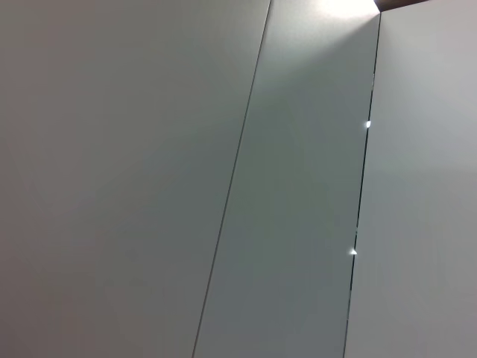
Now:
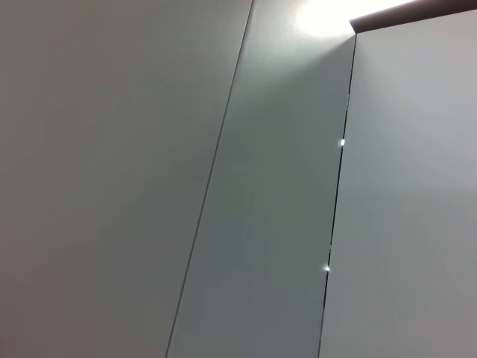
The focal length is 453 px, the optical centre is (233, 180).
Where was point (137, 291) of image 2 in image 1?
[169, 269]
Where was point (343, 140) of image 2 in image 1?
[368, 122]
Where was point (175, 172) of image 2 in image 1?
[202, 155]
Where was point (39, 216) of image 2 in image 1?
[77, 198]
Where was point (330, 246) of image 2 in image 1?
[356, 228]
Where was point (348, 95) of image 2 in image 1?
[373, 74]
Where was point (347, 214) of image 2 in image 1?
[373, 194]
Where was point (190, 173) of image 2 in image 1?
[217, 156]
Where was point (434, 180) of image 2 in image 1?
[462, 158]
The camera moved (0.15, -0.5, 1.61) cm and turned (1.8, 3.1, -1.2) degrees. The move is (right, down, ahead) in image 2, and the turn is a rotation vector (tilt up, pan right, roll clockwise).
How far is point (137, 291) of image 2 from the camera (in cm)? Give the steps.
Same point in image 1: (169, 269)
Lens distortion: small
Corrected for the turn = (169, 269) rotated by (-1.8, -3.1, 1.2) degrees = (141, 283)
Disparity in y = 283 - 291 = -8 px, too small to triangulate
Estimated depth ≈ 51.3 cm
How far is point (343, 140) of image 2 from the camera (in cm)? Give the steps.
Same point in image 1: (368, 122)
Lens distortion: small
Corrected for the turn = (368, 122) rotated by (-1.8, -3.1, 1.2) degrees = (342, 140)
Disparity in x = 342 - 343 = -1 px, too small to triangulate
Estimated depth ≈ 104.8 cm
